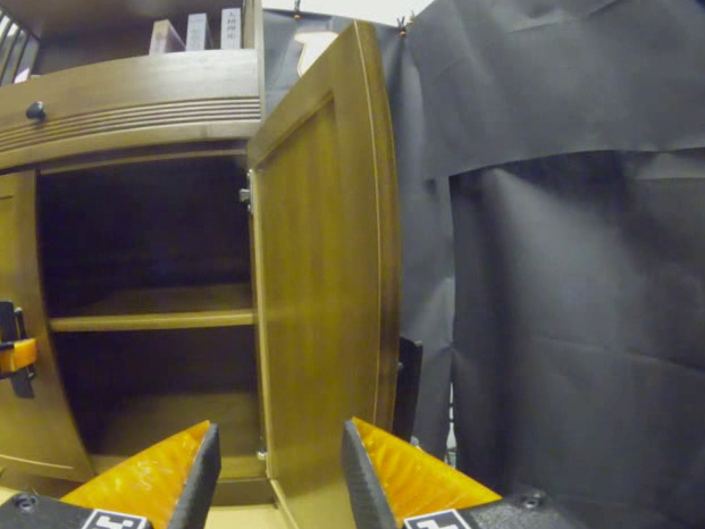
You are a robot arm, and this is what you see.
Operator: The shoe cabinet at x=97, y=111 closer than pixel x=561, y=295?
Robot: yep
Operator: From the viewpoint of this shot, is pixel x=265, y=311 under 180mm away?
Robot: nope
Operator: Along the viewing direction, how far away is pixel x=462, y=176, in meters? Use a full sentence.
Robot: Measured from the camera, pixel x=462, y=176 is 0.947m away.
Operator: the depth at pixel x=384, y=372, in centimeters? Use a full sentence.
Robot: Looking through the camera, pixel x=384, y=372 is about 15.4cm away.
